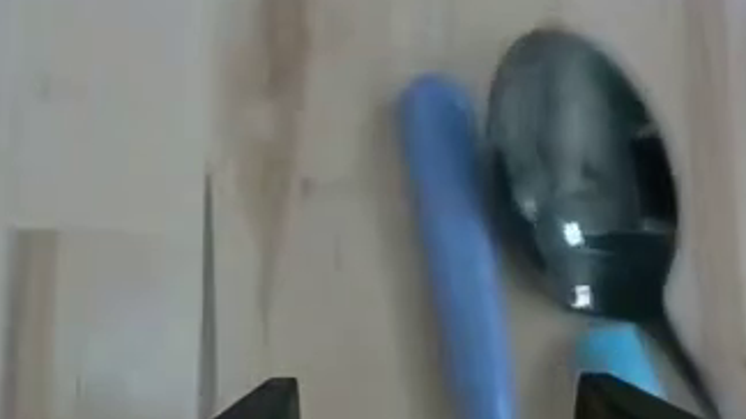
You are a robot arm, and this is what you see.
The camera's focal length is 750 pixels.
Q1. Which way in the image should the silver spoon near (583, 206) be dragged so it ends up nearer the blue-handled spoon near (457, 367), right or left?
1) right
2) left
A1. 2

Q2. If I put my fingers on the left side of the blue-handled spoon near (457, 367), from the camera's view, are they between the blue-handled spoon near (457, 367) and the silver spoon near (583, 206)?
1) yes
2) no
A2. 2

